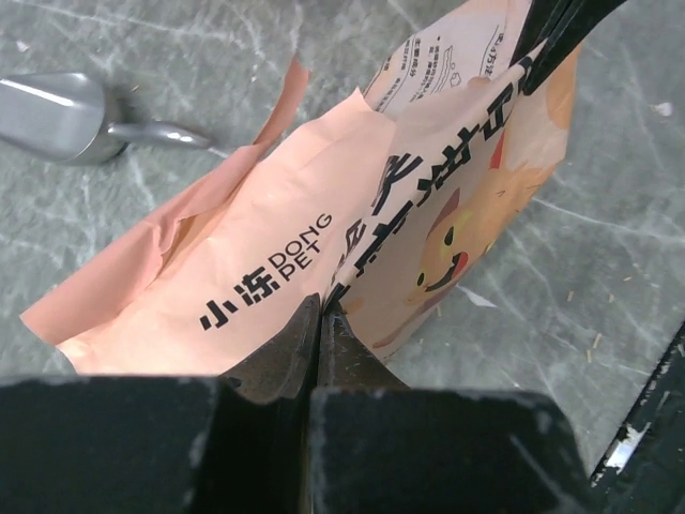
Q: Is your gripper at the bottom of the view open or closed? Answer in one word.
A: Closed
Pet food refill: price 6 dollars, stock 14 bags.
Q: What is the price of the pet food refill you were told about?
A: 6 dollars
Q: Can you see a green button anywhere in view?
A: No, there is no green button in view.
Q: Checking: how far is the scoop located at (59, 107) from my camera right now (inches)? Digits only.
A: 15
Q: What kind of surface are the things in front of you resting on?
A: A grey marble-patterned surface
